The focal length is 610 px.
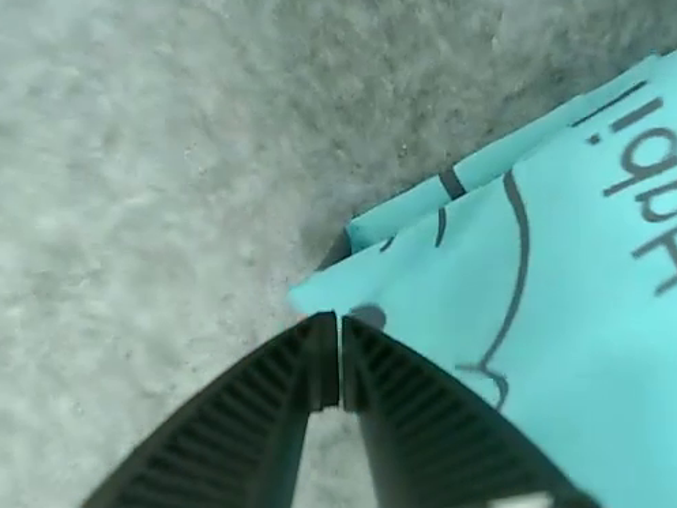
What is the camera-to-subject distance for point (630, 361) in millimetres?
152

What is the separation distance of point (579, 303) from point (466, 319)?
2.8 centimetres

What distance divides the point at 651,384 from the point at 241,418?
10.7 cm

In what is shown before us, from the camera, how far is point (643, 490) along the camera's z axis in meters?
0.155

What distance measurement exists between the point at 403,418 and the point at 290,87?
0.105 m

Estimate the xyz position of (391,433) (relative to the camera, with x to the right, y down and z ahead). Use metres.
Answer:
(0.008, 0.028, 0.098)

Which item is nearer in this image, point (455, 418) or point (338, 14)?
point (455, 418)

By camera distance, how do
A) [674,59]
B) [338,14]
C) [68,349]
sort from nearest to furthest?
1. [674,59]
2. [338,14]
3. [68,349]

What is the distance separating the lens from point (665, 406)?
0.152 meters

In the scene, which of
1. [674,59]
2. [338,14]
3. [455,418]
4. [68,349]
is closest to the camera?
[455,418]

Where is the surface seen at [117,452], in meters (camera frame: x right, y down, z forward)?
(-0.070, 0.063, 0.204)

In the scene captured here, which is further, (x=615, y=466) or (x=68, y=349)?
(x=68, y=349)

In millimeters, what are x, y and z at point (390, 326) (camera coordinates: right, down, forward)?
(13, 19, 158)

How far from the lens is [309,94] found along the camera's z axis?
0.172 metres

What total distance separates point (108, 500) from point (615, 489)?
0.127 meters

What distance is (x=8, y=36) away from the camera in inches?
6.88

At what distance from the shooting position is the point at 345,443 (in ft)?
0.645

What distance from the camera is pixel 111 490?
0.273ft

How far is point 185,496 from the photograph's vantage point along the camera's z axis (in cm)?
8.4

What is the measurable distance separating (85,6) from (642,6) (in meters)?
0.151

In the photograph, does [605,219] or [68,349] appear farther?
[68,349]

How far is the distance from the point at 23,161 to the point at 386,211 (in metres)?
0.106

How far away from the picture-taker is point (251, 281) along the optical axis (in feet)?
0.612
